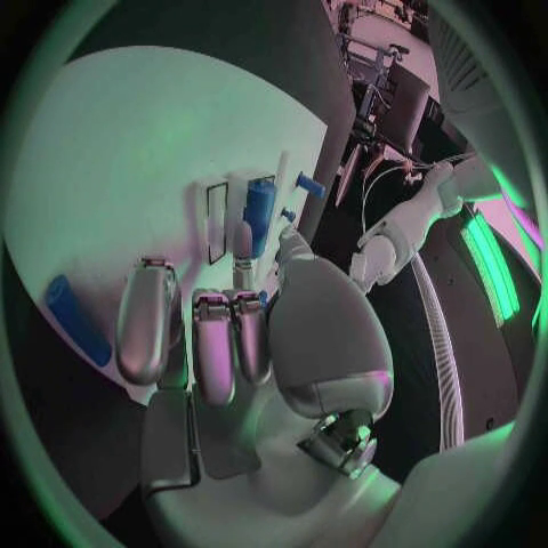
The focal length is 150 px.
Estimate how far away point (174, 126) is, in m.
0.059
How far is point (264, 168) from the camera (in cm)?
14.4
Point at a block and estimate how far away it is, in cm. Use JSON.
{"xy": [259, 212], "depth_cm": 12.2}
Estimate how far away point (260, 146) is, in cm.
12.4
